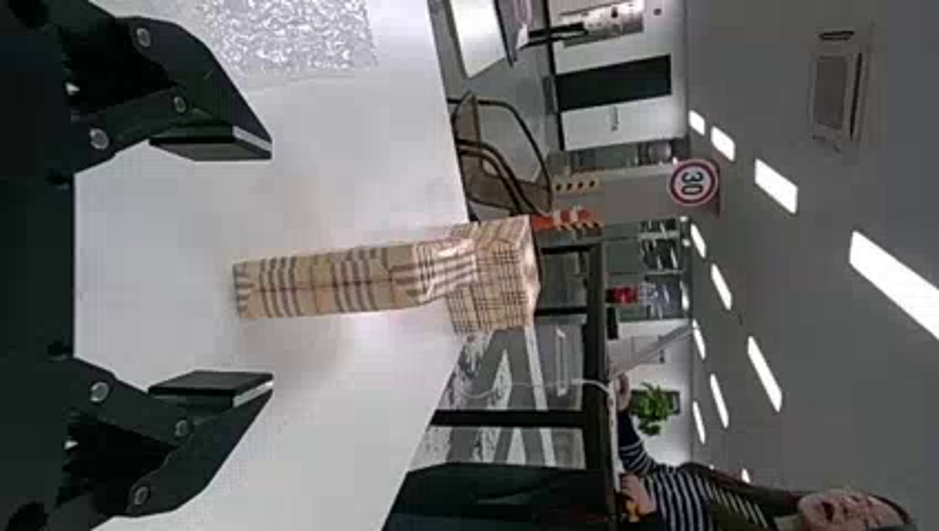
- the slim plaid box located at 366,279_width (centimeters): 3.0
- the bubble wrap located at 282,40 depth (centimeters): 28.2
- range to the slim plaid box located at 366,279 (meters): 0.232
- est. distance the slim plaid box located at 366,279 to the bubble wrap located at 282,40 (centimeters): 16.0
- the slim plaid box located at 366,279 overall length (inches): 5.5
